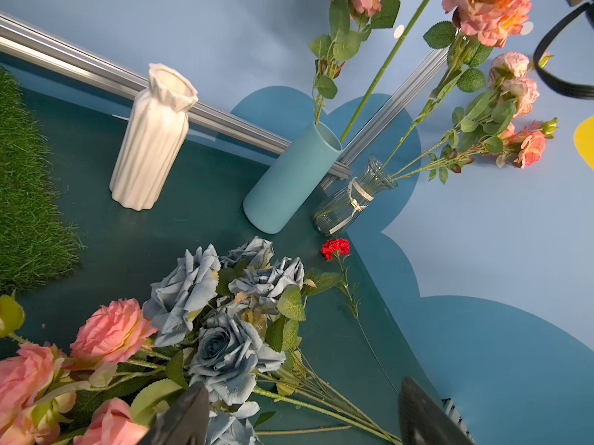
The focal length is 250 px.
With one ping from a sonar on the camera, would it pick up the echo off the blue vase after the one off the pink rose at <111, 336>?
Yes
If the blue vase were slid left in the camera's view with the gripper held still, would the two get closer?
No
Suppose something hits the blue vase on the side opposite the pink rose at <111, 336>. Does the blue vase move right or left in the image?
Left
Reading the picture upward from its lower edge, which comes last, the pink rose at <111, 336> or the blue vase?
The blue vase
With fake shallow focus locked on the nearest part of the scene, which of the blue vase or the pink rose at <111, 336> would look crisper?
The pink rose
